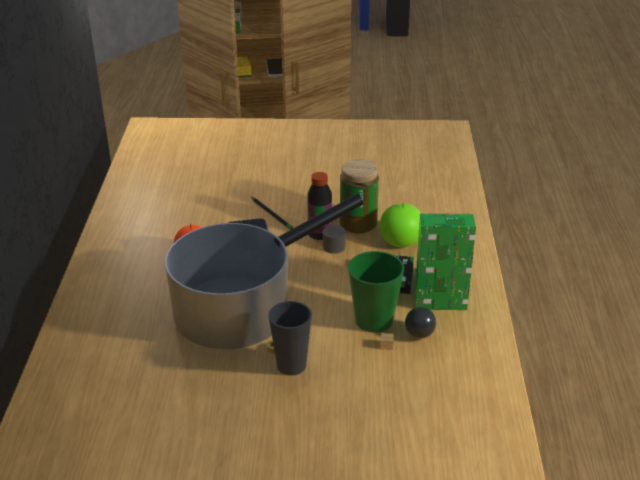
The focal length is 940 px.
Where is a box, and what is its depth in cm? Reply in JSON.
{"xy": [444, 260], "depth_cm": 153.7}
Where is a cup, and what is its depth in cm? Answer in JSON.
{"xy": [375, 296], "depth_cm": 149.3}
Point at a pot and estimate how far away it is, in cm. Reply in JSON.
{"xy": [233, 271], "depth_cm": 166.6}
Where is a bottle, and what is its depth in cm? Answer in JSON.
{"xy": [318, 200], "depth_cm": 172.1}
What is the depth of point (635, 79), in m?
4.102
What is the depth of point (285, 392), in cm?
143.5
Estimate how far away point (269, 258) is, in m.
1.619
